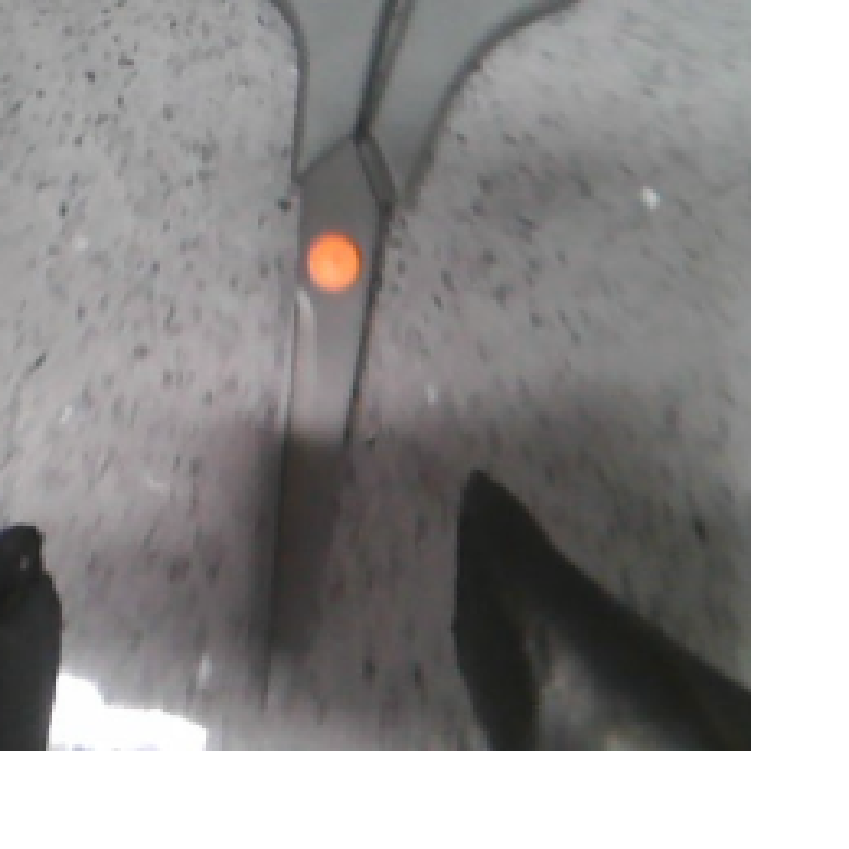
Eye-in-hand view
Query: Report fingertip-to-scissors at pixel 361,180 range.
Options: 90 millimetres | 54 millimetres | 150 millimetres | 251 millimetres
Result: 90 millimetres
